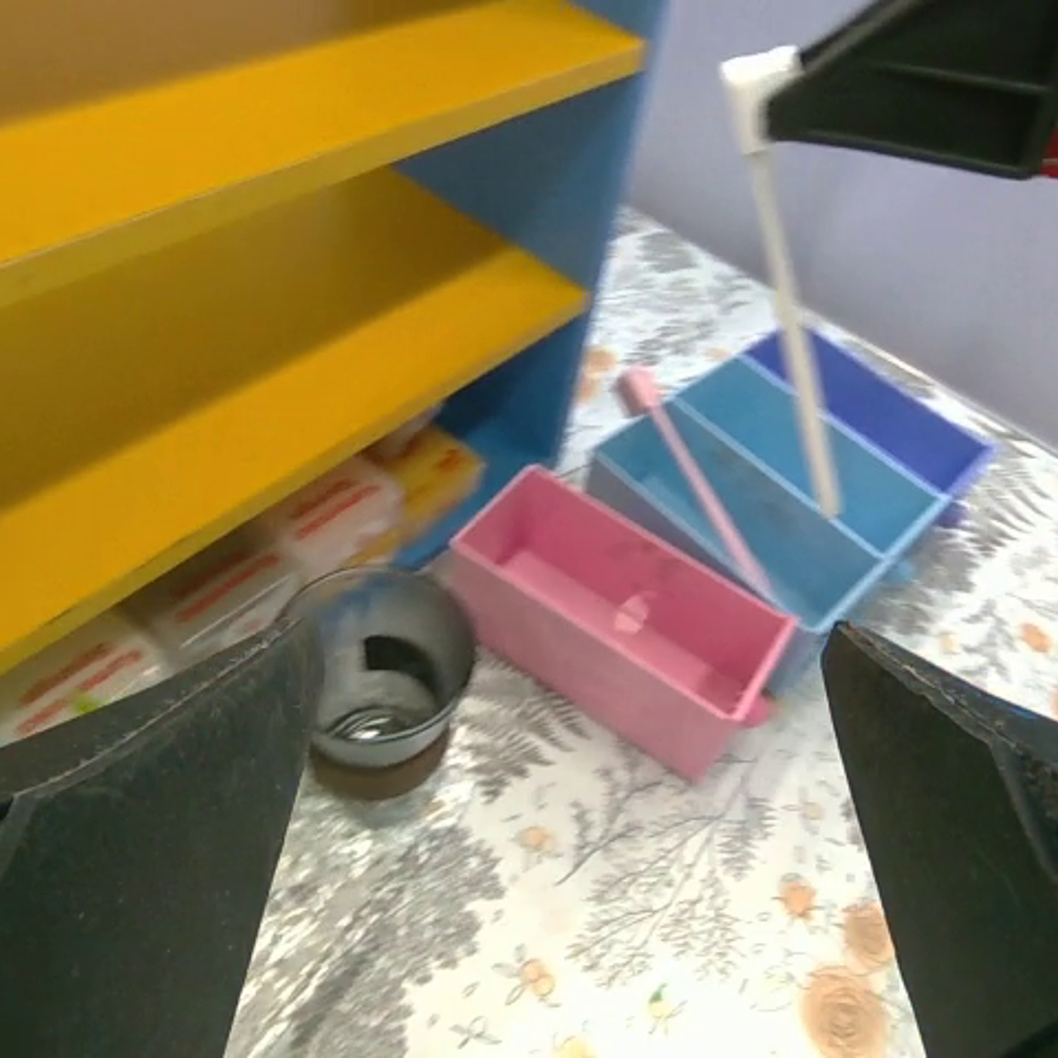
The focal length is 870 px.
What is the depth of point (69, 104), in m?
0.26
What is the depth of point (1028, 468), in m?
0.68
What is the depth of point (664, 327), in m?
0.71
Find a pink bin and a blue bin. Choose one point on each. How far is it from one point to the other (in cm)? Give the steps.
Pink bin: pixel (651, 640), depth ≈ 50.3 cm
Blue bin: pixel (816, 563), depth ≈ 51.9 cm
Offset across the image ≈ 11.0 cm
Depth offset = 51.9 - 50.3 = 1.6 cm
Distance = sqrt(offset across the image^2 + depth offset^2) = sqrt(11.0^2 + 1.6^2) = 11.1 cm
